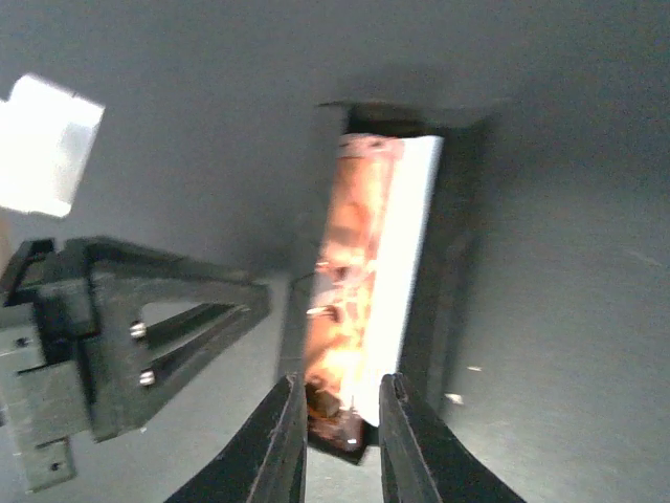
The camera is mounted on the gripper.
1. How far off is point (348, 483) from whoever took this picture? (in centimeters) No need to be exact. Don't use digits.
Twenty-two centimetres.
2. Work out how far point (430, 94) is from the camera's viewpoint. (in centimeters) No need to be exact. Don't use digits.
Nineteen centimetres.
3. How far is point (494, 17) to point (140, 211)? (in centimeters) No need to be exact. Don't use digits.
Twenty-three centimetres.
4. How far does point (646, 26) lie from the point of view of this shot? (in centimeters) No need to be exact. Don't use digits.
Sixteen centimetres.
